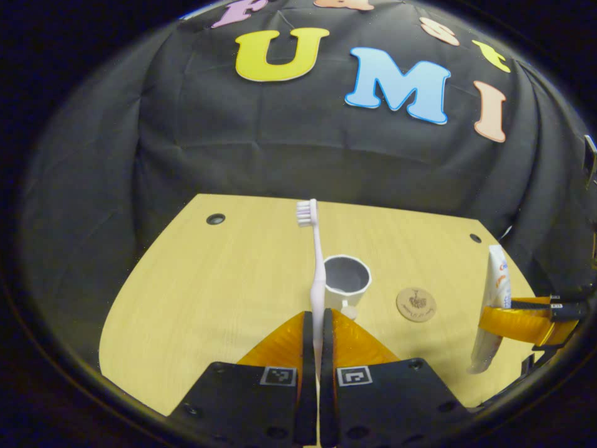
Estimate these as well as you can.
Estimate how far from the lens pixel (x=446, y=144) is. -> ~54.4 centimeters
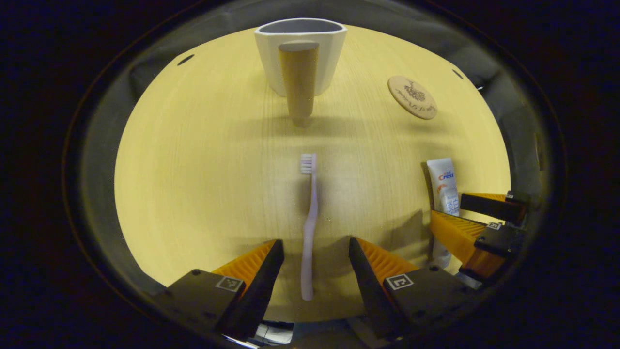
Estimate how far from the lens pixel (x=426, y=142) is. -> ~16.1 centimeters
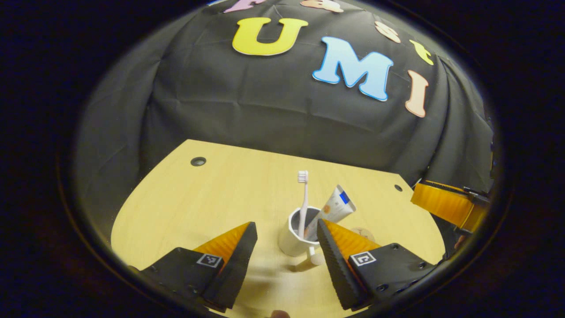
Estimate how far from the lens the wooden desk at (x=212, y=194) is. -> ~36.3 centimeters
